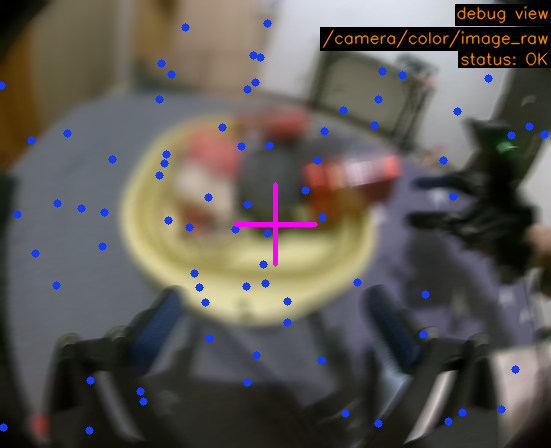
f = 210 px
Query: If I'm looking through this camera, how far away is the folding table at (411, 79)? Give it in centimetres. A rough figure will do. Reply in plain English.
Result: Looks like 124 cm.
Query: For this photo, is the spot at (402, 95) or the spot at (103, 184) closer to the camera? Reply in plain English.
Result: The spot at (103, 184), by the look of it.
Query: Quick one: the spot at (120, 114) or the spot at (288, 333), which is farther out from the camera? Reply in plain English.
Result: the spot at (120, 114)
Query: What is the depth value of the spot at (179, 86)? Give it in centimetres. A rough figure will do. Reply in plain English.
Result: Maybe 152 cm.
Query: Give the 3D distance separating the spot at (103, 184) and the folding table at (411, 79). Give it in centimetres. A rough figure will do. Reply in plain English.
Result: About 222 cm apart.
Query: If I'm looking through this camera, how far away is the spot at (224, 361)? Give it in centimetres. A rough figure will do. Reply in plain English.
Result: Approximately 17 cm.
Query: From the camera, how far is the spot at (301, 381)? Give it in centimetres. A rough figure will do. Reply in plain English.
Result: Its depth is about 16 cm.
